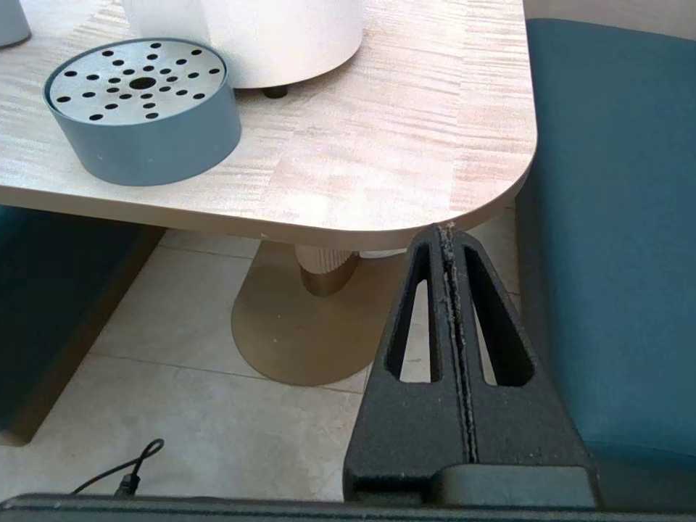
Measured across, the round perforated drip tray at column 135, row 82 comes to 11.2 cm.
From where the picture was taken, the round perforated drip tray at column 135, row 82 is about 34.3 cm away.
